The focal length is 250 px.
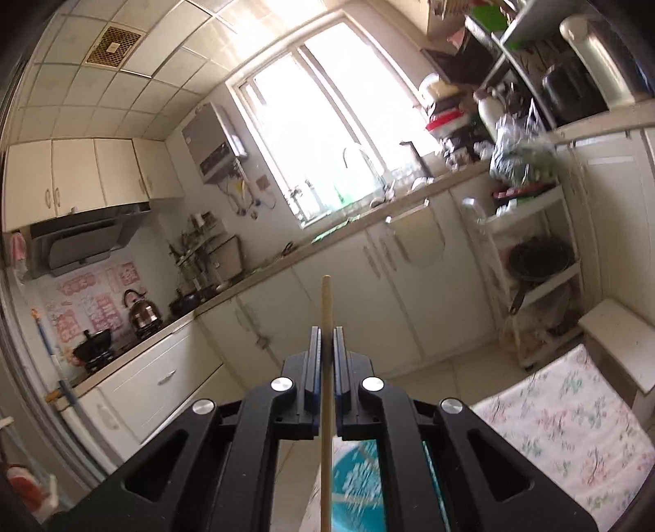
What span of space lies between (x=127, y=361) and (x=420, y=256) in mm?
1346

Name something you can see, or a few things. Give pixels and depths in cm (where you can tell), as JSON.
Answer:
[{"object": "single wooden chopstick", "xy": [326, 303]}, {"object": "holder", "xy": [360, 482], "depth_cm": 19.2}, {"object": "white stool", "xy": [617, 339]}, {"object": "white shelf rack", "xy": [536, 282], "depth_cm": 62.5}]

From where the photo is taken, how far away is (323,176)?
1538 mm

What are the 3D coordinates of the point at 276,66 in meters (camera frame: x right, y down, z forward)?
(-0.389, -1.579, 1.404)

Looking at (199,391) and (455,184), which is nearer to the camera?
(455,184)

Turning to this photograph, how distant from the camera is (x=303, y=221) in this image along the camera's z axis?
5.377 feet

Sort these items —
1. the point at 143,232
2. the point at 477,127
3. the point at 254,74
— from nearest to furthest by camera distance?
the point at 477,127 < the point at 254,74 < the point at 143,232

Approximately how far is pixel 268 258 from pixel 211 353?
0.753 metres

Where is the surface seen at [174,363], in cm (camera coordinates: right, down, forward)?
(-80.9, 47.0, 110.0)

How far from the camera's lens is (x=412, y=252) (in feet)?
2.739

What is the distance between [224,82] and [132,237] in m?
1.450

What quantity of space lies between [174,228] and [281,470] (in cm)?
193.4

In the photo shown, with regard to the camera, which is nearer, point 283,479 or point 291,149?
point 283,479

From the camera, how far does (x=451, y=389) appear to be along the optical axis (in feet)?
2.893

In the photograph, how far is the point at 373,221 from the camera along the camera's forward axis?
95.3 centimetres

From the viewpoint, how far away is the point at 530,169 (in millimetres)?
496

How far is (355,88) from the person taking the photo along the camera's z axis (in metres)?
1.324

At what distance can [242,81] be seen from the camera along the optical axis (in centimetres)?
148.3
